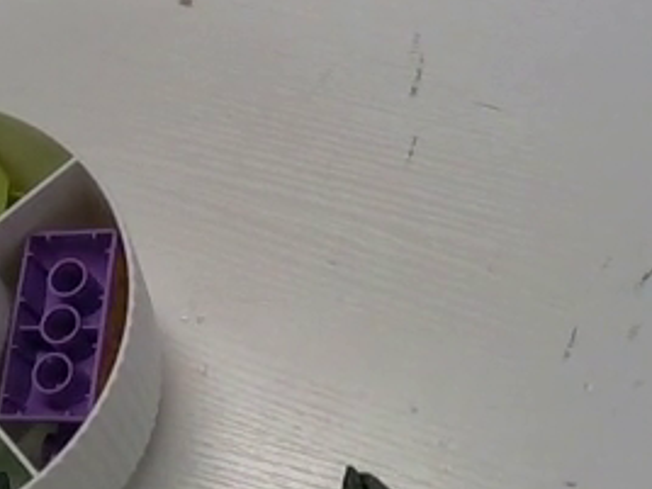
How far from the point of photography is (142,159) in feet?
1.350

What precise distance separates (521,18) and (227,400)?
216 millimetres

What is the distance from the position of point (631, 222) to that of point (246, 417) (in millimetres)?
173

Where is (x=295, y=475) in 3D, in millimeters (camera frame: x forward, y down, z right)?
(348, 86, -11)

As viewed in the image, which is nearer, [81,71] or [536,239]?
[536,239]

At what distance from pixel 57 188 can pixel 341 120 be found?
0.157 meters

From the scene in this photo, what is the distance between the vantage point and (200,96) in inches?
16.82

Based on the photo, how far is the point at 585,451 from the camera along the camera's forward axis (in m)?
0.355

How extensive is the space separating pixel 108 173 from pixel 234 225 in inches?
2.38

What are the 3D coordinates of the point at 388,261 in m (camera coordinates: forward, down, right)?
(0.391, 0.008, 0.024)

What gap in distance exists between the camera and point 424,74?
0.433 meters

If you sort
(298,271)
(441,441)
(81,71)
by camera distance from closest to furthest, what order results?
(441,441)
(298,271)
(81,71)

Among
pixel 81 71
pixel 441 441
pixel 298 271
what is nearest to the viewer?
pixel 441 441

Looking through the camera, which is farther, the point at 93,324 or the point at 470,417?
the point at 470,417

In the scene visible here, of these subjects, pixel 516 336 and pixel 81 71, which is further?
pixel 81 71

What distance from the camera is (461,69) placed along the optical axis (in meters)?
0.435

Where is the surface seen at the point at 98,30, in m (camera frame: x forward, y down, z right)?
(0.443, -0.097, -0.104)

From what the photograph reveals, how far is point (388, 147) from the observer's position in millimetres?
416

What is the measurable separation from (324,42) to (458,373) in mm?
164

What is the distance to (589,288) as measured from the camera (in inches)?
15.21

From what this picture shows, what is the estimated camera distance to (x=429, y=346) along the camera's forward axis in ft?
1.226

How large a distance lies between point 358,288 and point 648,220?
0.119 meters

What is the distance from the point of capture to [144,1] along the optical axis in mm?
451
